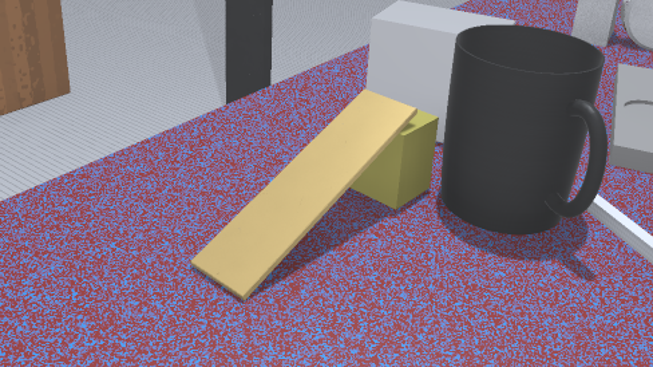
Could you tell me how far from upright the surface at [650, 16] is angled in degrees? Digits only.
0

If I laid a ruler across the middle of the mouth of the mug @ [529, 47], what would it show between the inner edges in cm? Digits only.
9

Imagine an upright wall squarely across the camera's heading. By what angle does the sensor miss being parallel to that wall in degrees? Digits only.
30

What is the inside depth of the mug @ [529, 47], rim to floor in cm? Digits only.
11

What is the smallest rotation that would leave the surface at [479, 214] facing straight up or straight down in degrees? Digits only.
85

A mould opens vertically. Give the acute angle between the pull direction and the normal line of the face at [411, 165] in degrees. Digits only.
90

